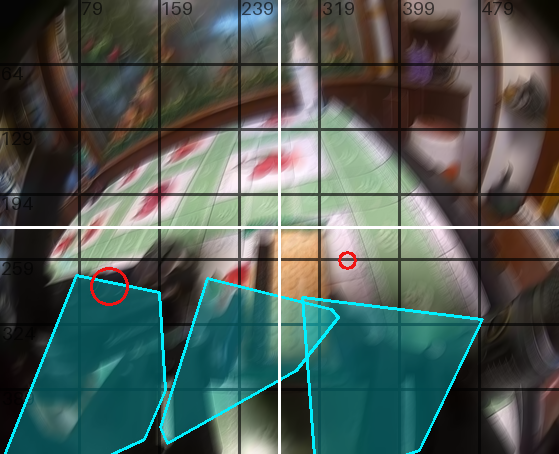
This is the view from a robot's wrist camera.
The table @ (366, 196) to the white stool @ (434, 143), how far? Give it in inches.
33.4

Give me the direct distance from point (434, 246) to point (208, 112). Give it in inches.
45.6

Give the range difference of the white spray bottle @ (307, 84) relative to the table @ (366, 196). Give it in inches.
5.1

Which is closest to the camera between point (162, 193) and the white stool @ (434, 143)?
point (162, 193)

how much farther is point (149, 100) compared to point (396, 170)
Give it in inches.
25.6

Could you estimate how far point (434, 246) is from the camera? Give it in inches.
5.4

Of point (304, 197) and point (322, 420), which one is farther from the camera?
point (304, 197)

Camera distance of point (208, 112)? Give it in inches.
36.4

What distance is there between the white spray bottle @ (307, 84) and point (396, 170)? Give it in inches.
10.3

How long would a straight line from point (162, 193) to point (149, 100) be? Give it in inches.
42.0

